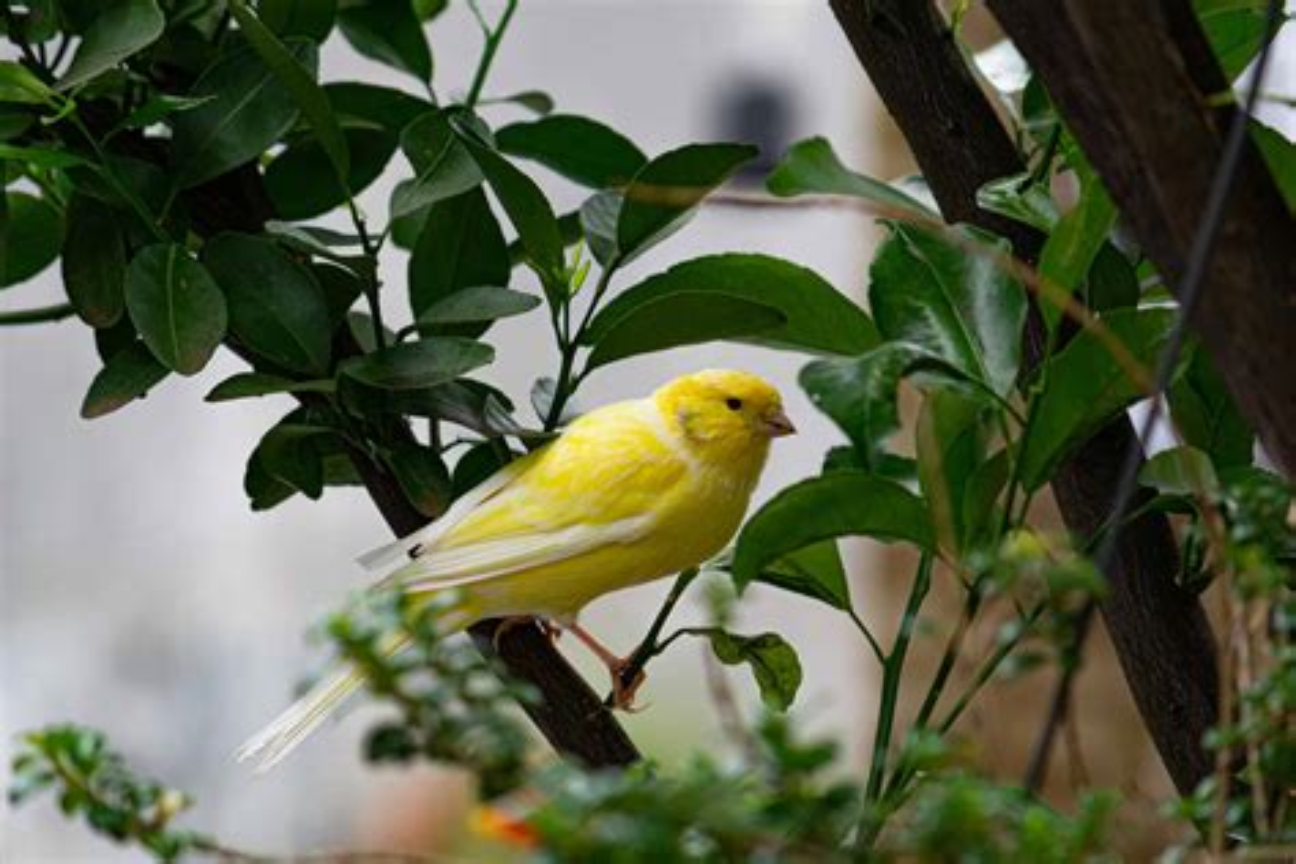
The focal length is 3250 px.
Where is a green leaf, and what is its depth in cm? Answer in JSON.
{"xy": [761, 288], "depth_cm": 63.5}
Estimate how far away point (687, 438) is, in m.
0.677
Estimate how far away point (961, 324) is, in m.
0.598
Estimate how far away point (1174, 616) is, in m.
0.640
